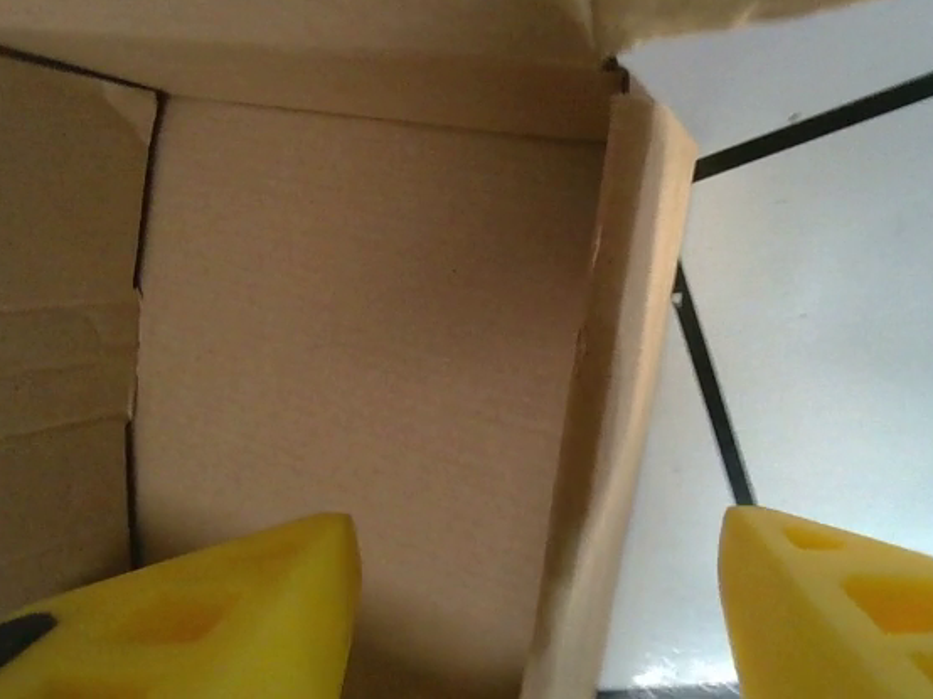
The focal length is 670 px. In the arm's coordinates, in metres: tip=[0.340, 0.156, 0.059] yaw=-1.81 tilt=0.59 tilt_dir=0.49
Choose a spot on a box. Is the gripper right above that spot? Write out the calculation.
Box: pixel (319, 125)
Spot straight below the gripper: (630, 461)
Error right in the image ≈ -0.074 m
Error up in the image ≈ 0.076 m
Image right, in the arm's axes = (cos(yaw), sin(yaw)) = (cos(-1.81), sin(-1.81)) = (-0.237, -0.972)
Image up, in the arm's axes = (-sin(yaw), cos(yaw)) = (0.972, -0.237)
Move = error right × image right + error up × image up = -0.074 × (-0.237, -0.972) + 0.076 × (0.972, -0.237) = (0.091, 0.054) m
Target = tip + move = (0.340, 0.156) + (0.091, 0.054) = (0.431, 0.210) m
Distance to move = √(0.091² + 0.054²) = 0.106 m
Lined up (within 0.02 m)? 0.106 ≥ 0.02, so no
